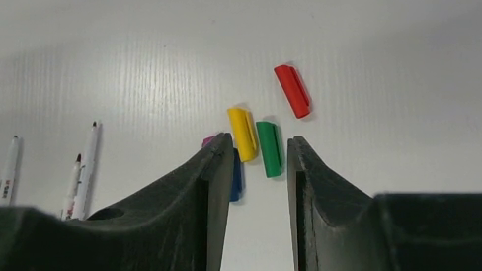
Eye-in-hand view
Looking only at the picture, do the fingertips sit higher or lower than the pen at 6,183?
Higher.
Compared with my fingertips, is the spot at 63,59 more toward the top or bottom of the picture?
Top.
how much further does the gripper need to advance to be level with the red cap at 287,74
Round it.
0.11 metres.
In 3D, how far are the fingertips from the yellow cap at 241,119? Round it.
0.14 metres.
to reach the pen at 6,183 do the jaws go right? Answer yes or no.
No.
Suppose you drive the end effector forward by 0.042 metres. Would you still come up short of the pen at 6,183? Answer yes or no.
Yes.
